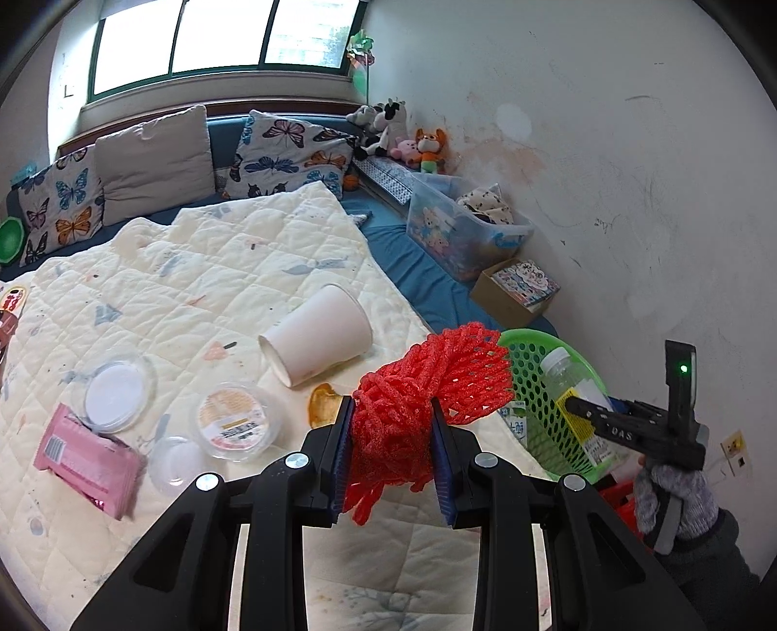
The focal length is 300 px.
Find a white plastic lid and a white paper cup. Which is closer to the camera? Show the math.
White plastic lid: pixel (176, 461), depth ≈ 18.1 cm
White paper cup: pixel (330, 329), depth ≈ 24.6 cm
Compare the depths: 18.1 < 24.6
Closer: white plastic lid
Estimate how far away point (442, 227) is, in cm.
99.6
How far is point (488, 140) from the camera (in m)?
1.018
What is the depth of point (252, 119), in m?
1.072
